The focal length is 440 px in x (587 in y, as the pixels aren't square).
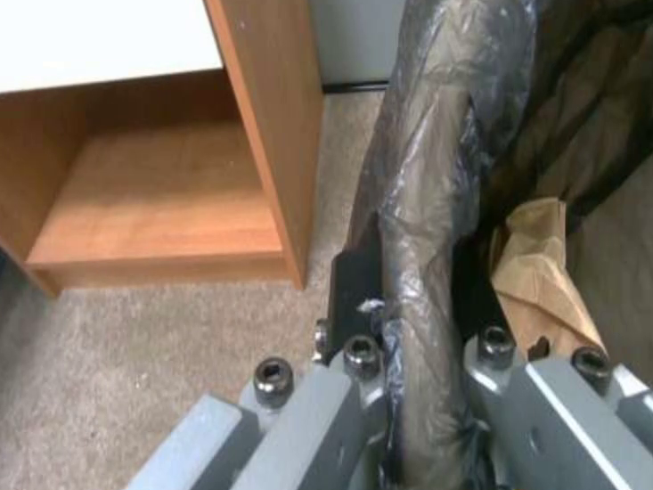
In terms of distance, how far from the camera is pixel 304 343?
0.539 meters

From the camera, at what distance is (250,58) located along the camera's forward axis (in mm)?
401

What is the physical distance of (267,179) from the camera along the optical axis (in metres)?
0.452

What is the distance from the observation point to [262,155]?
1.408ft

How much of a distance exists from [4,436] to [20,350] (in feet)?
0.307

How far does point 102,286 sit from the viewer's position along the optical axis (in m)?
0.631

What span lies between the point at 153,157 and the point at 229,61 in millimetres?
335

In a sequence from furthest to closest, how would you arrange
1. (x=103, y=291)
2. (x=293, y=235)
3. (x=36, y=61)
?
(x=103, y=291) → (x=293, y=235) → (x=36, y=61)

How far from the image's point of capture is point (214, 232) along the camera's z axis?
56.1 centimetres

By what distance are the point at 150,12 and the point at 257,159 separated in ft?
0.442

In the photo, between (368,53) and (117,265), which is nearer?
(117,265)

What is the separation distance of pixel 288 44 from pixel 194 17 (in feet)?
0.682

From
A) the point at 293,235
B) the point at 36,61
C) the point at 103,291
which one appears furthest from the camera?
the point at 103,291

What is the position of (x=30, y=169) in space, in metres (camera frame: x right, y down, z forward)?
(-0.403, -0.077, 0.598)

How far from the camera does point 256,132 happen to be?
412mm

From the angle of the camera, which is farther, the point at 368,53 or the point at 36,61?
the point at 368,53

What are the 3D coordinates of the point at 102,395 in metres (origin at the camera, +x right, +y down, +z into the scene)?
(-0.282, 0.142, 0.555)

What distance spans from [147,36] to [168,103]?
364mm

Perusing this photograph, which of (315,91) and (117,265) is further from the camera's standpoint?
(315,91)

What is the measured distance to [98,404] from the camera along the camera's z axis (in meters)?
0.549

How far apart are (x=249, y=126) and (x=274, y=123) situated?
6.3 cm

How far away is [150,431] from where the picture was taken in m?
0.520

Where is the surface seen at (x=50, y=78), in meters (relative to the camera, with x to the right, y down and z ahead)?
(-0.247, -0.112, 0.393)
